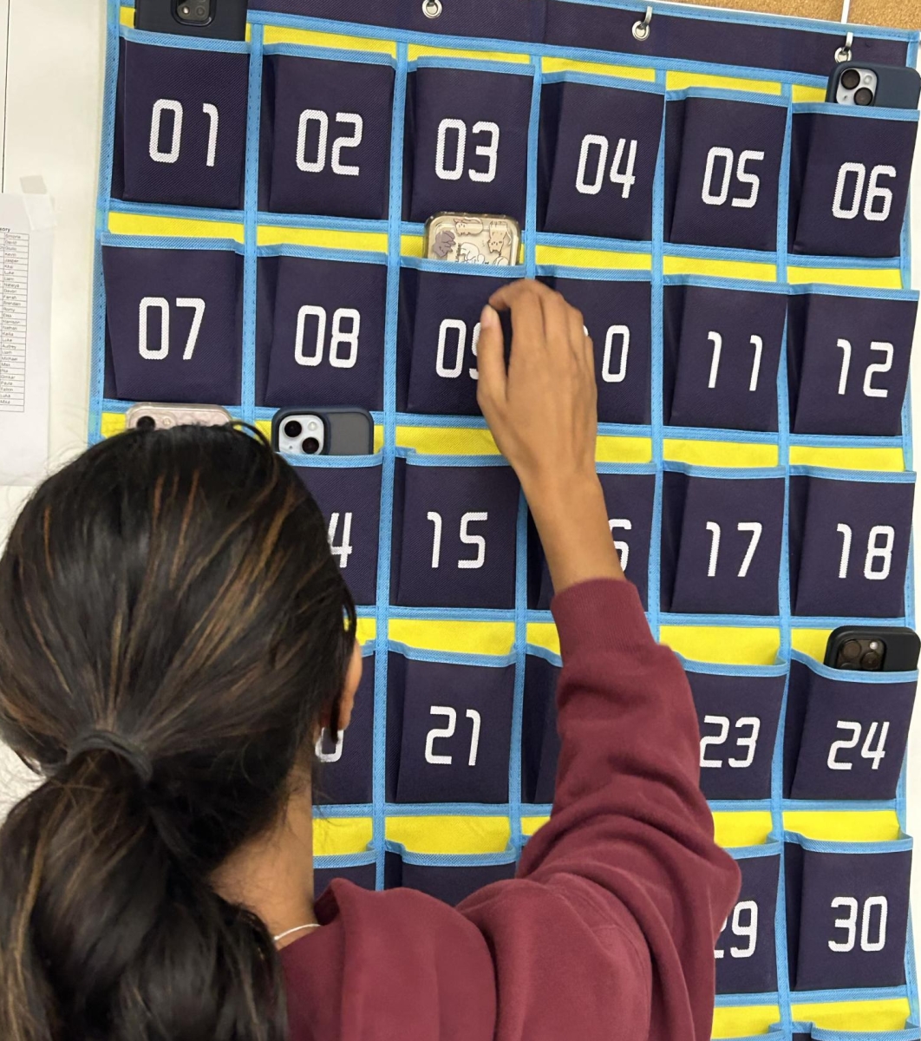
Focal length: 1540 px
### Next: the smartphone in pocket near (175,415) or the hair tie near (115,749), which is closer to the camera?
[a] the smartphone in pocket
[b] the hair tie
b

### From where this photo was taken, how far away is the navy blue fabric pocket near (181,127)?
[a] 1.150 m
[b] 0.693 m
a

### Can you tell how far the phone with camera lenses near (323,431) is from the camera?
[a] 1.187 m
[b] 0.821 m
a

